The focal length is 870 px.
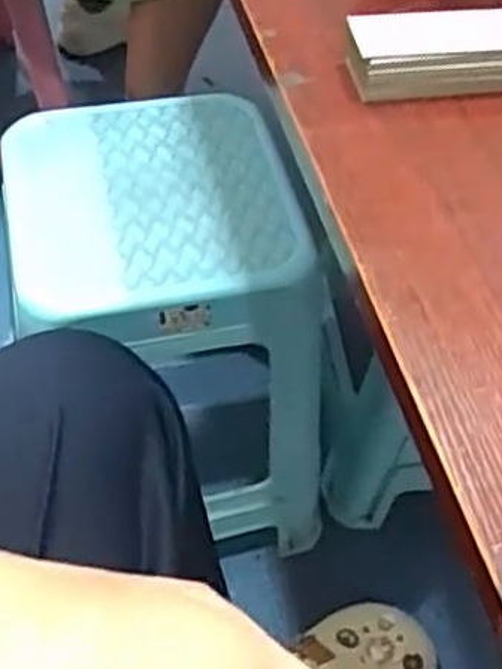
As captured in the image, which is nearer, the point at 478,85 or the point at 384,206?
the point at 384,206

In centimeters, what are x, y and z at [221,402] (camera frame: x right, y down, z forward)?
(-3.9, 8.8, 116.9)

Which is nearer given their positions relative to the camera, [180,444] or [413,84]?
[413,84]

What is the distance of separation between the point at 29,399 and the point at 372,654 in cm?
59.8

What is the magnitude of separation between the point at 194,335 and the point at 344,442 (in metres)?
0.323

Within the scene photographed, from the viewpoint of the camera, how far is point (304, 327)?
0.742 m

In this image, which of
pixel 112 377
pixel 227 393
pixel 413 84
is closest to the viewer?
pixel 413 84

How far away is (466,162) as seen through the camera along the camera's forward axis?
37.3 centimetres

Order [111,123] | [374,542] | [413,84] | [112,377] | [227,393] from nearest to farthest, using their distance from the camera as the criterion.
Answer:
[413,84] → [112,377] → [111,123] → [374,542] → [227,393]

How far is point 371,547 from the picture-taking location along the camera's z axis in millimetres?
1024

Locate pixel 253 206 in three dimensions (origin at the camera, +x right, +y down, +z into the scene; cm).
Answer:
(0.2, -10.9, 73.5)

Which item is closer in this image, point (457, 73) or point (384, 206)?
point (384, 206)

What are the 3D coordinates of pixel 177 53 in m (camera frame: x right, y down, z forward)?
(-0.136, -0.516, 1.565)

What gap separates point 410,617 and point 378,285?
27.75 inches

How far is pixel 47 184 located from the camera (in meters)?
0.847

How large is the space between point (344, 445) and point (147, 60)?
934 millimetres

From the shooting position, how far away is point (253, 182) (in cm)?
75.1

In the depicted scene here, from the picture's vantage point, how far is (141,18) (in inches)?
60.77

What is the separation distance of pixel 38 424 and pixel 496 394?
0.240 metres

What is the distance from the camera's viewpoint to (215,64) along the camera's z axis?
47.81 inches

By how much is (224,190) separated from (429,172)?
393 mm

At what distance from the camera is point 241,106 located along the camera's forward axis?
2.632 feet

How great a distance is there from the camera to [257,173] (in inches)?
29.86
